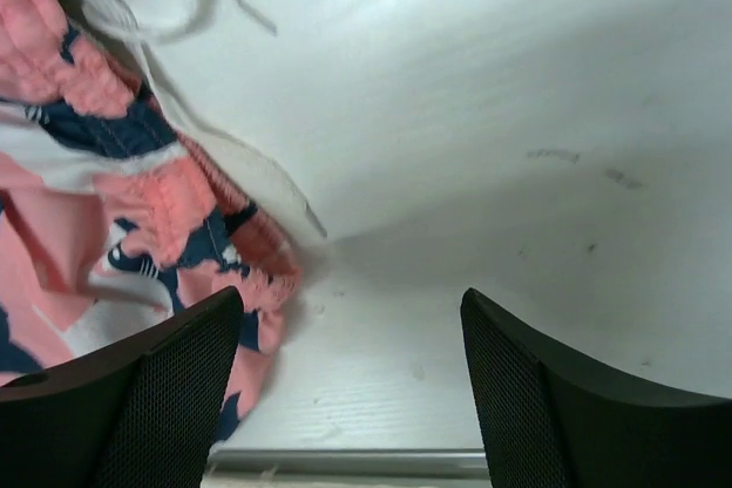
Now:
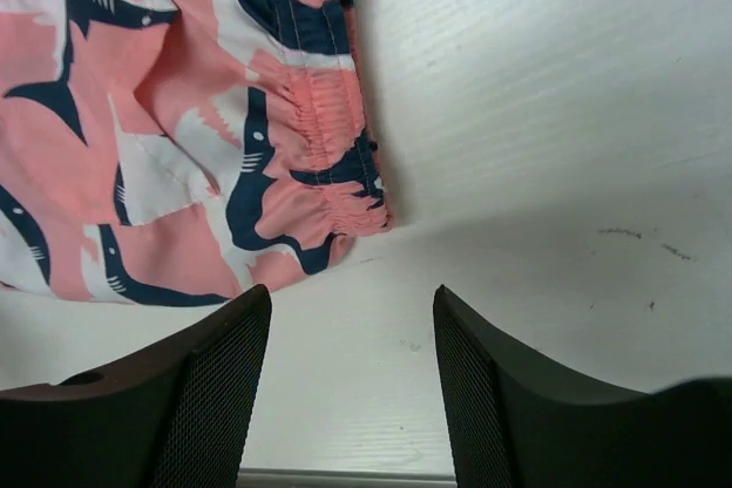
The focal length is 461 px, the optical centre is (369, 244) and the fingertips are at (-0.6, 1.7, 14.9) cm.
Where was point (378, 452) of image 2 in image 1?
[293, 428]
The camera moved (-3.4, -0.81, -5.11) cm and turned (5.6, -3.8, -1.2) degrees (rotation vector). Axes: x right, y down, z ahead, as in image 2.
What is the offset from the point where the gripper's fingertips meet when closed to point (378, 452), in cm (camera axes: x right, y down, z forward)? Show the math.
Same point in image 1: (293, 428)
Lens distortion: small
Without the rotation = (293, 428) rotated by (-5.6, 3.8, 1.2) degrees = (317, 479)
Shift in x = 317 - 378 = -61 px
Pixels from centre = 317 - 369 = -52 px
Depth = (focal length · move right - pixels from centre · move ahead) / shift = (461 · (-3.4) - (-52) · (-5.11)) / (-61) = (-1567.4 - 265.72) / (-61) = -1833.12 / (-61) = 30.1 cm
Right of the camera = (x - centre x) · depth / focal length = (378 - 369) · 30.1 / 461 = 0.6 cm
Down from the camera = (y - centre y) · depth / focal length = (452 - 244) · 30.1 / 461 = 13.6 cm
From the fingertips = (right, down, depth) - fingertips = (0.6, 13.6, 30.1) - (-0.6, 1.7, 14.9) = (1.2, 11.9, 15.2) cm
If I closed now, would that point be between the fingertips? no
